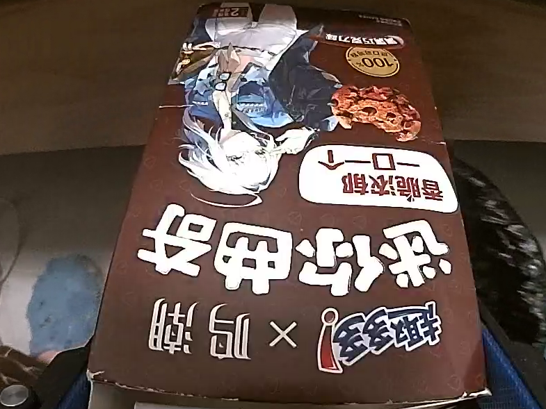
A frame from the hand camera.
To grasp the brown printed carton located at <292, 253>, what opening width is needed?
8.5cm.
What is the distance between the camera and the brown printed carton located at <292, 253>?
9.8cm.
